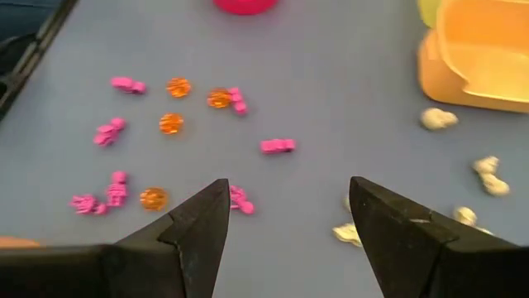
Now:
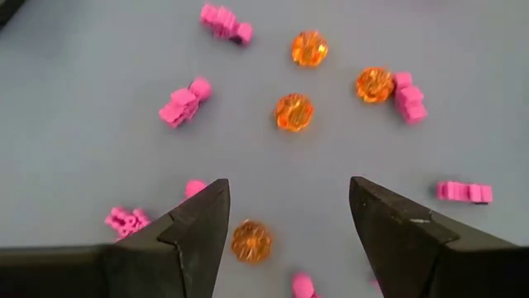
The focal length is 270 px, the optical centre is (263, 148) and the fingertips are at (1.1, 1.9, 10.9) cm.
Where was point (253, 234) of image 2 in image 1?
[154, 194]
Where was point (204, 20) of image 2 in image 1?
[114, 85]
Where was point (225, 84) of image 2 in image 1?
[132, 117]
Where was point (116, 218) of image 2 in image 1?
[77, 200]
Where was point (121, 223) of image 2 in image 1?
[77, 202]
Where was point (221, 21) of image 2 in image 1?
[123, 84]
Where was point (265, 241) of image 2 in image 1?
[163, 196]
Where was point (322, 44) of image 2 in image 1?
[186, 83]
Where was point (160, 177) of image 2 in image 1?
[98, 175]
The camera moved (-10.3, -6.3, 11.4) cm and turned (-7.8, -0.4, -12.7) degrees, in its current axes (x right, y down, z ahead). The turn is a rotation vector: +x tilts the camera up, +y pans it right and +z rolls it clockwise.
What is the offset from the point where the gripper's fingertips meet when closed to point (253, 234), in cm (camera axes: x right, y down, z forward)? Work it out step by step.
In image 1: (154, 194)
Lens distortion: small
Corrected for the turn = (154, 194) rotated by (7.8, 0.4, 12.7) degrees = (154, 133)
Disparity in y = 133 − 234 = -101 px
Pixels from centre = 133 − 148 = -15 px
Depth = (focal length × move down − pixels from centre × move ahead) / disparity = (270 × (-6.3) − (-15) × 11.4) / (-101) = (-1701 − (-171)) / (-101) = -1530 / (-101) = 15.1 cm
Right of the camera = (x − centre x) × depth / focal length = (253 − 263) × 15.1 / 270 = -0.6 cm
Down from the camera = (y − centre y) × depth / focal length = (234 − 148) × 15.1 / 270 = 4.8 cm
Offset = (right, down, depth) − fingertips = (-0.6, 4.8, 15.1) − (1.1, 1.9, 10.9) = (-1.7, 2.9, 4.2) cm
Between the fingers? no
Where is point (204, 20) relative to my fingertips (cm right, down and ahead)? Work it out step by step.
In image 1: (114, 85)
Lens distortion: small
Corrected for the turn = (114, 85) rotated by (7.8, 0.4, 12.7) degrees = (131, 12)
Disparity in x = 131 − 204 = -73 px
Pixels from centre = 131 − 263 = -132 px
Depth = (focal length × move right − pixels from centre × move ahead) / disparity = (270 × (-10.3) − (-132) × 11.4) / (-73) = (-2781 − (-1504.8)) / (-73) = -1276.2 / (-73) = 17.5 cm
Right of the camera = (x − centre x) × depth / focal length = (204 − 263) × 17.5 / 270 = -3.8 cm
Down from the camera = (y − centre y) × depth / focal length = (20 − 148) × 17.5 / 270 = -8.3 cm
Offset = (right, down, depth) − fingertips = (-3.8, -8.3, 17.5) − (1.1, 1.9, 10.9) = (-4.9, -10.2, 6.6) cm
Between the fingers? no
